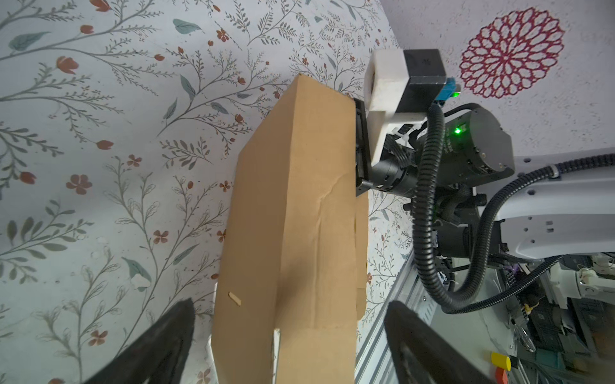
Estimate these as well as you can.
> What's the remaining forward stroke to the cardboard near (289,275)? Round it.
Roughly 2 cm ahead of the tips.
